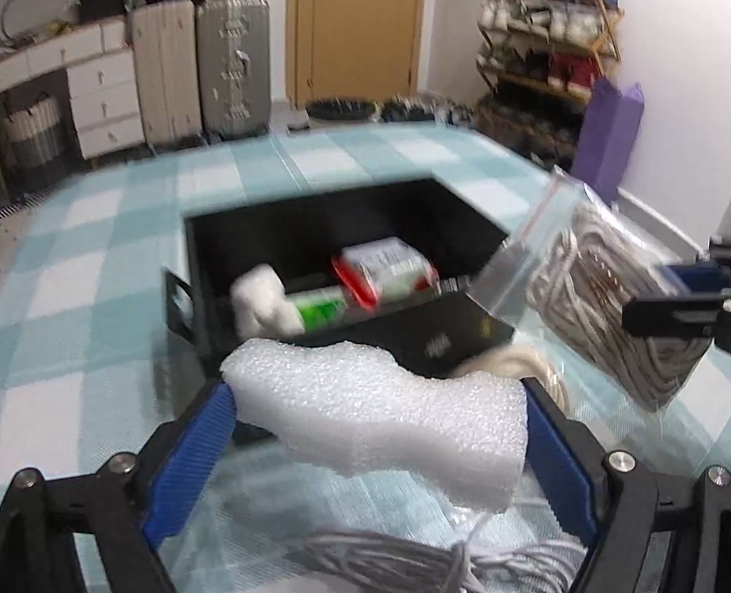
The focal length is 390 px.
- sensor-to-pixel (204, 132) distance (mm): 1663
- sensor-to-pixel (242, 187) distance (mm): 400
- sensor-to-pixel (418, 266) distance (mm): 251
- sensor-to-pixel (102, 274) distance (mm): 275
